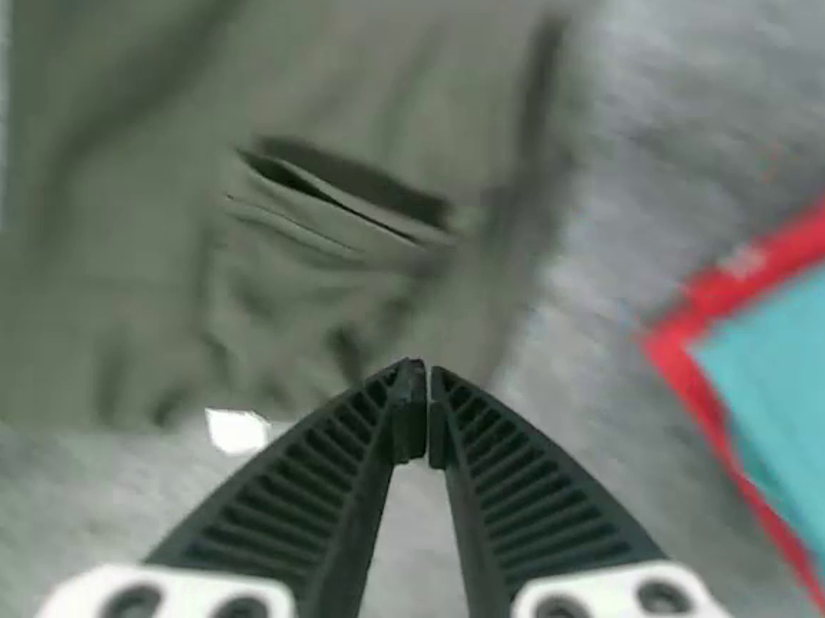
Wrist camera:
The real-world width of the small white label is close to two centimetres.
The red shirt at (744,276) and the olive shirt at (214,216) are seventeen centimetres apart.
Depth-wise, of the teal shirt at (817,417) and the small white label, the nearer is the teal shirt.
